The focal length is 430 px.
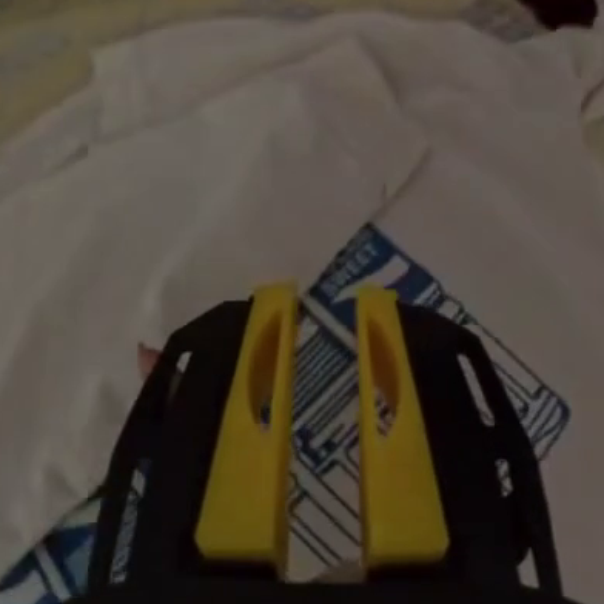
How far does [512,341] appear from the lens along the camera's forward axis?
0.665ft

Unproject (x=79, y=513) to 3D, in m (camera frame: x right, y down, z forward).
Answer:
(-0.103, 0.096, 0.171)

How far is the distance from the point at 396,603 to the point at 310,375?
0.149 metres

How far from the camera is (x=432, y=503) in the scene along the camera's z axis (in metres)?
0.068

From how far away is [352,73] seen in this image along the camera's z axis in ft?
0.848

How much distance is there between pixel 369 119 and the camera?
0.247 metres

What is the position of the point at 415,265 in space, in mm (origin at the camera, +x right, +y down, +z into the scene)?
(58, -18, 216)

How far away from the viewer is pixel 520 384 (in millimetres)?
196

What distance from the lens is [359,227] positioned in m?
0.222

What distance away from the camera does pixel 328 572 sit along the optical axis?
0.544 feet

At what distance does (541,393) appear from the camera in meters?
0.194

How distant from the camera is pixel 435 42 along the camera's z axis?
279 mm

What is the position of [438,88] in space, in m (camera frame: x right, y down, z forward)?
(0.092, -0.147, 0.266)

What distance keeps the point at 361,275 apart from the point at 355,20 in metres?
0.202
